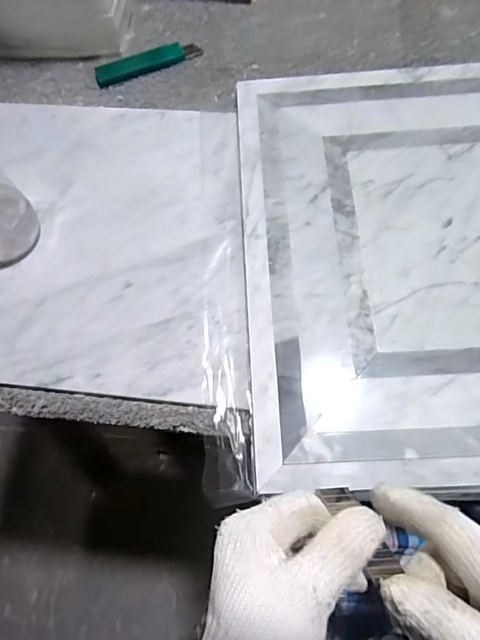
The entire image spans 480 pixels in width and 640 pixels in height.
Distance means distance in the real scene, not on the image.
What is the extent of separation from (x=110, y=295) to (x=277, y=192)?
178 millimetres

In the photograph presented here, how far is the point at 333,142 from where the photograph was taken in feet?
1.468

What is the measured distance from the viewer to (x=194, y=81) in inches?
20.31

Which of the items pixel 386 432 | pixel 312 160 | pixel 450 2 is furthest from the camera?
pixel 450 2

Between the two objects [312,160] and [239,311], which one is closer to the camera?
[239,311]

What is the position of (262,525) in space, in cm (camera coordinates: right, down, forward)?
(1.2, 11.1, 25.0)

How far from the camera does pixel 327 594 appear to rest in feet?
0.738

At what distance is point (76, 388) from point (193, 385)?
9.7 centimetres

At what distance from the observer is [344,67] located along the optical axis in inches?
20.43

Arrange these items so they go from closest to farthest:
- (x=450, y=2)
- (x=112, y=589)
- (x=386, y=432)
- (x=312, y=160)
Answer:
(x=386, y=432) < (x=312, y=160) < (x=450, y=2) < (x=112, y=589)

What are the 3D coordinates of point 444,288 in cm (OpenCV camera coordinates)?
(16.8, -2.6, 38.2)

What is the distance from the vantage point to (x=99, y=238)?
0.434 metres

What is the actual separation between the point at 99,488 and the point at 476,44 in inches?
43.81

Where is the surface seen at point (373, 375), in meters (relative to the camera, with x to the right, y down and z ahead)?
(0.104, 0.043, 0.359)

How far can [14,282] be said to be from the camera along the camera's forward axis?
42.3cm

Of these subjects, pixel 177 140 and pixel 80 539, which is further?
pixel 80 539

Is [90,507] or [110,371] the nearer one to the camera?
[110,371]

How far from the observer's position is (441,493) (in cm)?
33.1

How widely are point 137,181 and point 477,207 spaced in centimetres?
31.7

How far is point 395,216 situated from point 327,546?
11.31 inches

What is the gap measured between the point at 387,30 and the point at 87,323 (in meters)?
0.474

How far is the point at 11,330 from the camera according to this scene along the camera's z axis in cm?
40.8

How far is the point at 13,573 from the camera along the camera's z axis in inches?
42.67
